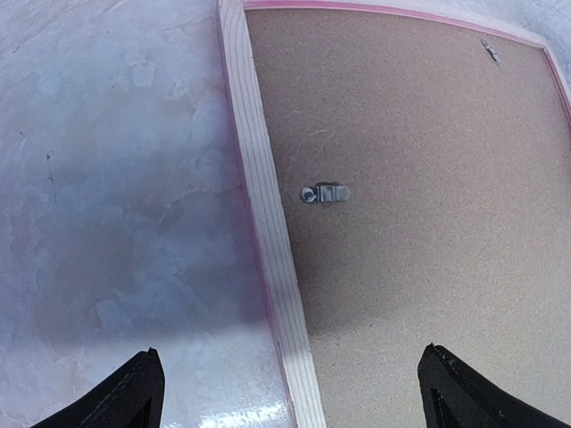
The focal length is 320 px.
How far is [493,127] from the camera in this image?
0.651ft

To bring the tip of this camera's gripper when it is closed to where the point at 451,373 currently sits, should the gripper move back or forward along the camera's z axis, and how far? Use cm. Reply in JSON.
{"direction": "back", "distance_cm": 2.2}

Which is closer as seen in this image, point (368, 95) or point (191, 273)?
point (191, 273)

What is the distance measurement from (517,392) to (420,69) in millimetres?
253

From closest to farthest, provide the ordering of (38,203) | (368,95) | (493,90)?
(38,203), (368,95), (493,90)

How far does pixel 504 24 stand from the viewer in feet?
0.744

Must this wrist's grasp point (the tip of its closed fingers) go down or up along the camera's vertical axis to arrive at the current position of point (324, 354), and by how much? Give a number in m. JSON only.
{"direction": "down", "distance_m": 0.023}

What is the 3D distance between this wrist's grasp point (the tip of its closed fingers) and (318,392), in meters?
0.072

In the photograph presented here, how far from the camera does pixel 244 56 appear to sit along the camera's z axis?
16.2 centimetres

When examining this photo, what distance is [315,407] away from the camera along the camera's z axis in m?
0.147

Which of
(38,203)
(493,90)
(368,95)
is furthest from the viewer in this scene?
(493,90)

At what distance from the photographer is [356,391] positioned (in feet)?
0.508

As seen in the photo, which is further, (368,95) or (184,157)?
(368,95)

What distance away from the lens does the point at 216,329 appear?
0.147 metres

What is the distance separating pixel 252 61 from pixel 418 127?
0.109 m

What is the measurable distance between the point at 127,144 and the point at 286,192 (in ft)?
0.290

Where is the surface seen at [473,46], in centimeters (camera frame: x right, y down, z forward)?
(15.8, -14.2, 20.7)

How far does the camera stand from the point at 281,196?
15.9cm

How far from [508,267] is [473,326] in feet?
0.173

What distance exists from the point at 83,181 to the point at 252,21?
13.6 centimetres

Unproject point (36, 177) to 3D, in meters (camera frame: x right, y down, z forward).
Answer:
(-0.139, -0.020, 0.136)

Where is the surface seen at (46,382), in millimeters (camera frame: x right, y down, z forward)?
(-135, 95, 123)

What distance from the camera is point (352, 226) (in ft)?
0.542

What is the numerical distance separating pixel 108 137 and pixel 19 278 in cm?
9.5

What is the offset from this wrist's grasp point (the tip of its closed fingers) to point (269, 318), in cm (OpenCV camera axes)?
(-1.0, 0.2, 5.9)

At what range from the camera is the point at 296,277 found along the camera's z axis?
0.155 meters

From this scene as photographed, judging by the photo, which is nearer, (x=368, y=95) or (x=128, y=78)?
(x=128, y=78)
